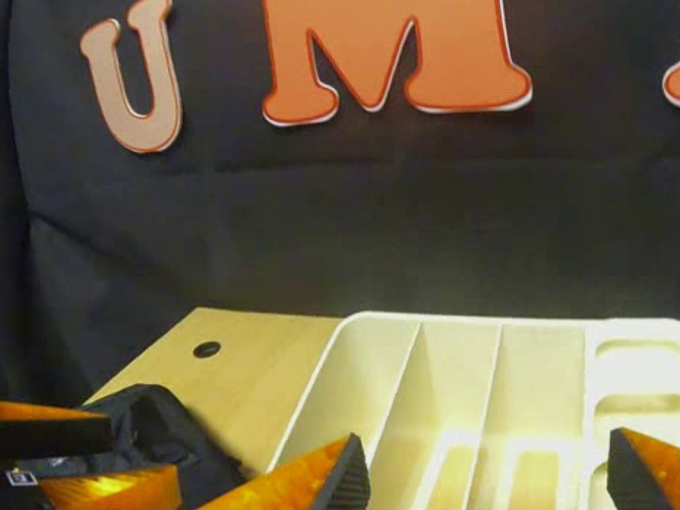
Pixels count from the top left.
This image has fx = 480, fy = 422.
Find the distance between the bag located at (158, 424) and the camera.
480 millimetres
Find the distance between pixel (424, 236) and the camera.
626 millimetres
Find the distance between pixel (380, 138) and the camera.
571 millimetres
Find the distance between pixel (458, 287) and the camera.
656 millimetres
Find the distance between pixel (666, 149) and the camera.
423 millimetres
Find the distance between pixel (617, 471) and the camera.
116 millimetres
